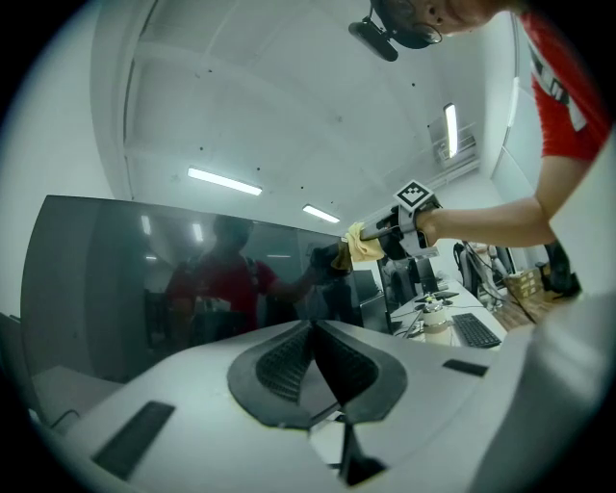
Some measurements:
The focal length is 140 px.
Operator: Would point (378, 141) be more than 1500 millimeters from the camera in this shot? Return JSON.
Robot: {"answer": true}
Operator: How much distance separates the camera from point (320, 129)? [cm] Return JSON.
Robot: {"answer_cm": 203.7}
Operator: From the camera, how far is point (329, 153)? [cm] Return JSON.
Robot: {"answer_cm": 250.4}
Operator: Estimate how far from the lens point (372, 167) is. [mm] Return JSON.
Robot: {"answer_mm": 2893}
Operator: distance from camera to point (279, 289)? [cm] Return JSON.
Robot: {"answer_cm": 23.2}
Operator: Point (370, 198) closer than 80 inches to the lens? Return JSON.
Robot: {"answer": false}
